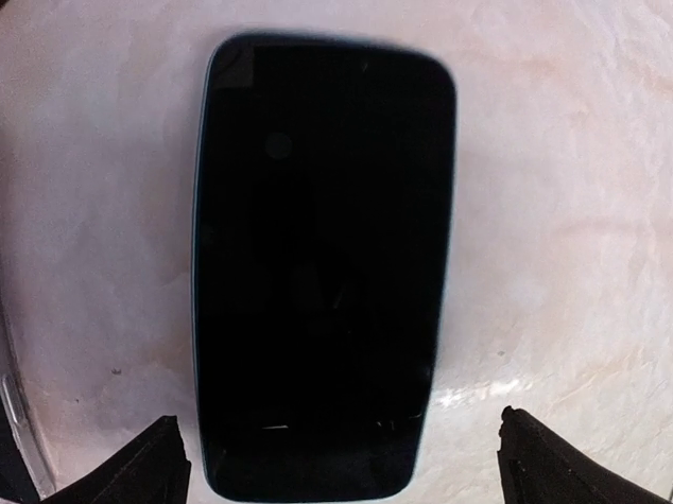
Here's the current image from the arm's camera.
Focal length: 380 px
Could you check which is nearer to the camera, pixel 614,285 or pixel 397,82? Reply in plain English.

Pixel 397,82, by the look of it.

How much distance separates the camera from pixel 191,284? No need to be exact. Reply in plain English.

Somewhere near 103 mm.

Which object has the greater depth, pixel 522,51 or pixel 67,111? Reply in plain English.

Pixel 522,51, it's more distant.

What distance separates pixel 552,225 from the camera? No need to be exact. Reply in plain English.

121 mm.

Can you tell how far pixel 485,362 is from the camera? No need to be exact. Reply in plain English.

Maybe 121 mm.

